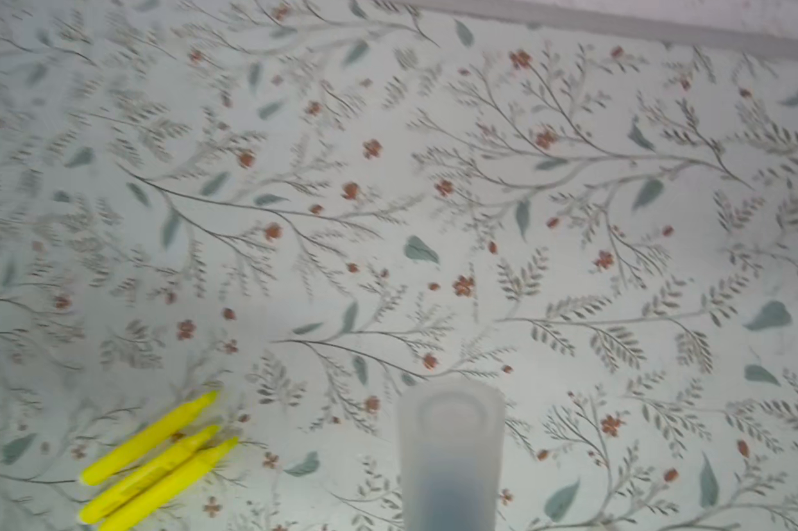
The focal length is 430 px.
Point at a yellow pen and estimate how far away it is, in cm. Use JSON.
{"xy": [181, 416], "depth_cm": 33.9}
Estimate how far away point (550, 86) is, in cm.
36.6
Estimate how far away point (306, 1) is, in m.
0.420
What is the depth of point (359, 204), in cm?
36.7
